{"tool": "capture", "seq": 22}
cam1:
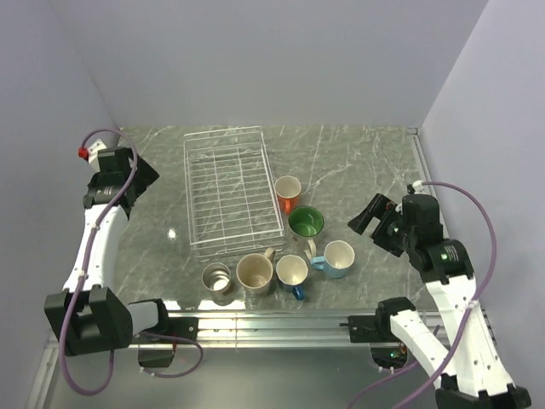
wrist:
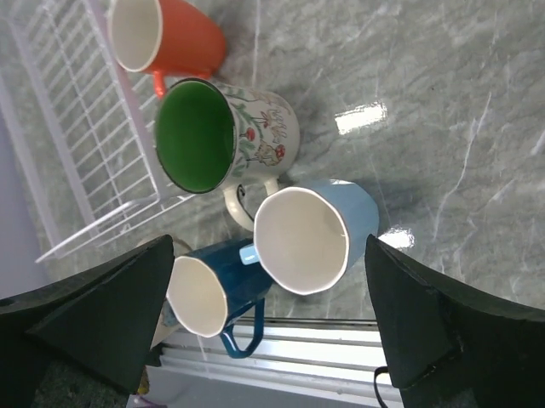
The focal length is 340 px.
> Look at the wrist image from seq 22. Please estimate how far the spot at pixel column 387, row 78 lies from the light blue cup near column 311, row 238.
Straight-line distance, the spot at pixel column 387, row 78 to the light blue cup near column 311, row 238: 0.162 m.
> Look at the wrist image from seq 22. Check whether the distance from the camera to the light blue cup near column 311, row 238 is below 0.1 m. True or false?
False.
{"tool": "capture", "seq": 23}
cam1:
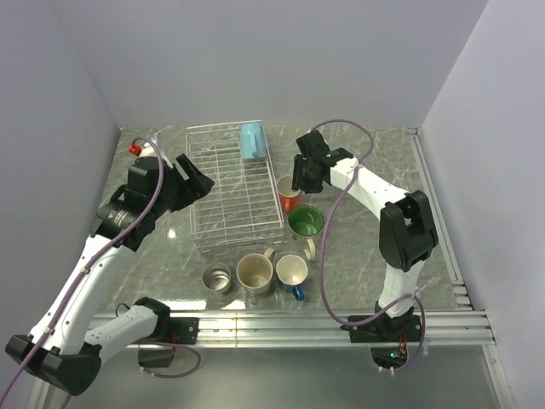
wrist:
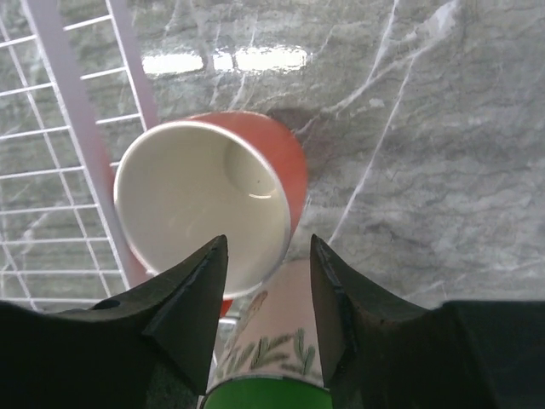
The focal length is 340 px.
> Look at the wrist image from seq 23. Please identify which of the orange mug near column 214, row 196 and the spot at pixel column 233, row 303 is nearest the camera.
Weighing the orange mug near column 214, row 196 against the spot at pixel column 233, row 303 for camera distance, the nearer is the orange mug near column 214, row 196.
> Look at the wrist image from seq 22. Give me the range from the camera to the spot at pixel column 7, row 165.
The camera is separated from the spot at pixel column 7, row 165 by 0.749 m.
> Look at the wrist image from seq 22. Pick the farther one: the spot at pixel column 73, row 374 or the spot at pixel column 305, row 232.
Looking at the spot at pixel column 73, row 374 and the spot at pixel column 305, row 232, the one further back is the spot at pixel column 305, row 232.
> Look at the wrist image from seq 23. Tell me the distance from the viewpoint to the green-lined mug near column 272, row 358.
From where the picture was taken, the green-lined mug near column 272, row 358 is about 0.172 m away.
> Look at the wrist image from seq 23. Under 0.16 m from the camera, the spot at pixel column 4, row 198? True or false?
False.
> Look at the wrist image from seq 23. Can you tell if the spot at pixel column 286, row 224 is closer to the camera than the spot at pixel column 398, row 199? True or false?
True.
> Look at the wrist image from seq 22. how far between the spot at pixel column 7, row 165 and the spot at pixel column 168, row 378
In the real scene, the spot at pixel column 7, row 165 and the spot at pixel column 168, row 378 are separated by 0.601 m, point to point.
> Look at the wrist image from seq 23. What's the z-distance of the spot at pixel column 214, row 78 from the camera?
From the lens, the spot at pixel column 214, row 78 is about 0.224 m away.
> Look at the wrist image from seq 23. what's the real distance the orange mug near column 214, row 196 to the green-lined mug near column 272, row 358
Measured in 3D, the distance from the orange mug near column 214, row 196 to the green-lined mug near column 272, row 358 is 0.101 m.
